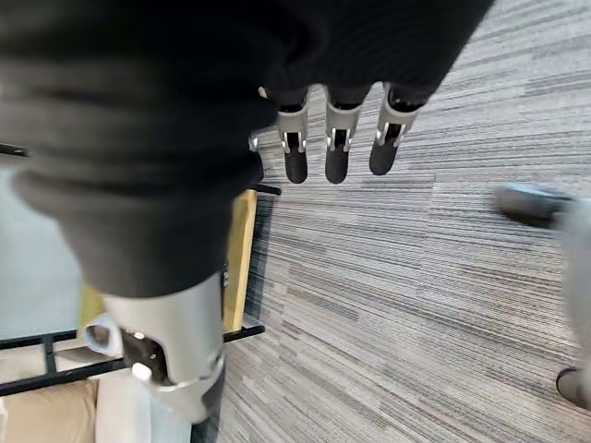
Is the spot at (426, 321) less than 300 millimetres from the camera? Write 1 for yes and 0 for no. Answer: 0
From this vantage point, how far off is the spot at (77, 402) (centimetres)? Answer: I'd say 120.4 centimetres.
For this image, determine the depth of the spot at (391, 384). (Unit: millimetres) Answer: It's roughly 686 millimetres from the lens.
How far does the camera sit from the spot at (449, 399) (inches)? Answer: 23.4 inches, roughly.
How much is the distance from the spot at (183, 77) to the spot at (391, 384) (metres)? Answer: The distance is about 0.791 metres.
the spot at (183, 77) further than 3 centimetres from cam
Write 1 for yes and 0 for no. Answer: 1
